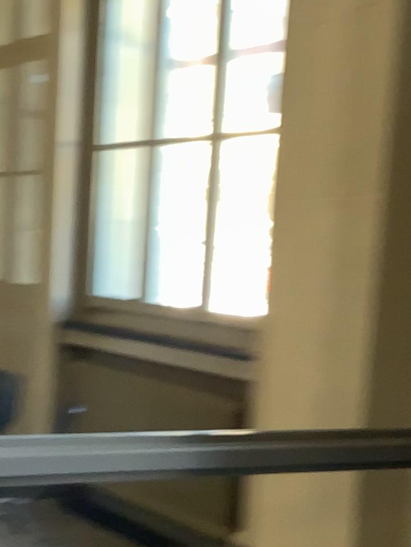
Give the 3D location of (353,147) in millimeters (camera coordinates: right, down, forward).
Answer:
(418, -356, 2657)

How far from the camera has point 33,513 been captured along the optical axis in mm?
4818

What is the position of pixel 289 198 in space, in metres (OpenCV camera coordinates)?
(0.26, -0.23, 2.93)

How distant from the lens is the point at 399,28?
8.12 ft

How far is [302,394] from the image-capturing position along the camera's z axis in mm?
2759

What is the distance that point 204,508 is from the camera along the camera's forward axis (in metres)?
4.73

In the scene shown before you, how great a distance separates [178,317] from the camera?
4.73 metres

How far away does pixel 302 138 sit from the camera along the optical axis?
2.88 meters

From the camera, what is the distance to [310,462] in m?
1.74

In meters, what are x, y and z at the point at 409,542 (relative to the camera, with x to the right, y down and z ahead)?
(0.57, 0.75, 2.52)

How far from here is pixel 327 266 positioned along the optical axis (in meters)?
2.72

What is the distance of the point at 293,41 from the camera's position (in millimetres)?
2922
